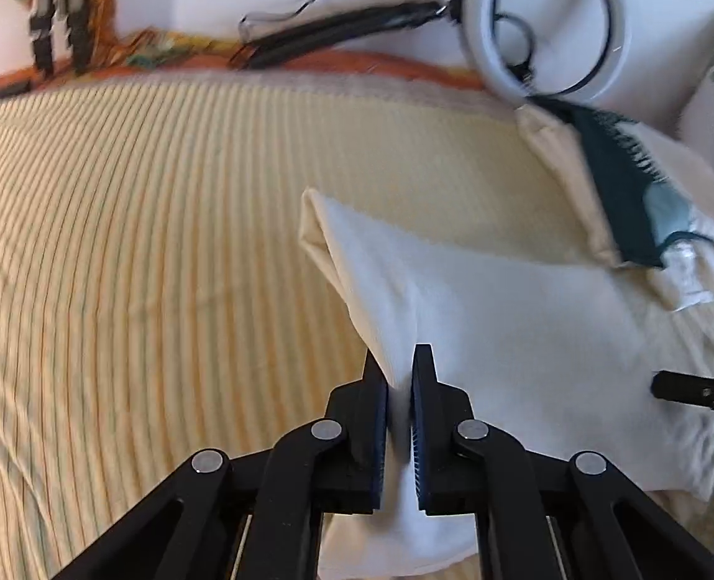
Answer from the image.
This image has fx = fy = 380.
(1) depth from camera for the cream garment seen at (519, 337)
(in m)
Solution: ~0.192 meters
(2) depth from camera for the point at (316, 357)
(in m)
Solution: ~0.180 meters
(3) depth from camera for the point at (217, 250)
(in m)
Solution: ~0.196 meters
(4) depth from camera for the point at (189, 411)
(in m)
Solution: ~0.151 meters
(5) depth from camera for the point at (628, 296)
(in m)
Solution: ~0.253 meters
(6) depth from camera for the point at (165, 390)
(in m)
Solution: ~0.153 meters
